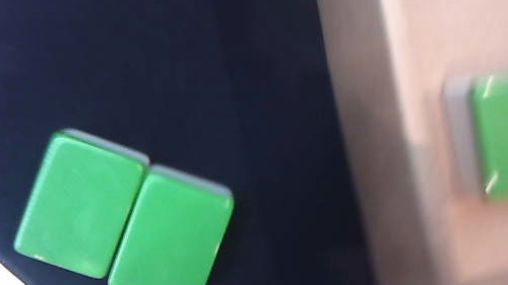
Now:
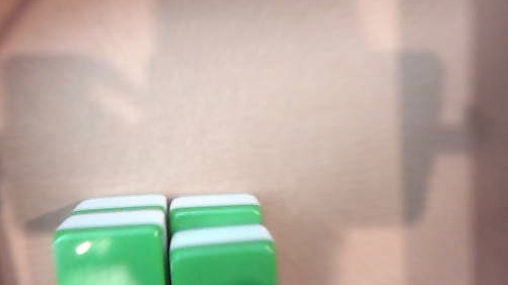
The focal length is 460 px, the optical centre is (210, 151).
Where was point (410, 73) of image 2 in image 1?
out of view
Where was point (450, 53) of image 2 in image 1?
out of view
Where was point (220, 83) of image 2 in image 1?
out of view
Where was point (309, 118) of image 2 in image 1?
out of view
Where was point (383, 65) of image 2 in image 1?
out of view
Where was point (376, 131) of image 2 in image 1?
out of view
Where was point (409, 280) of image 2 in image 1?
out of view
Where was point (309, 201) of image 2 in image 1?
out of view
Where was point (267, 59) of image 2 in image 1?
out of view
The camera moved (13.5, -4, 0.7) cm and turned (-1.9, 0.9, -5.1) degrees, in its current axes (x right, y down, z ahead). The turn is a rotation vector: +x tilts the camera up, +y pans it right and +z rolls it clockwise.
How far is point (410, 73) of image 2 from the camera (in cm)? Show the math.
Match in image 1: out of view, so can't triangulate
Estimated depth ~ 17.2 cm
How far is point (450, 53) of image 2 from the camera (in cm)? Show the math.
Match in image 1: out of view, so can't triangulate
Estimated depth ~ 17.1 cm
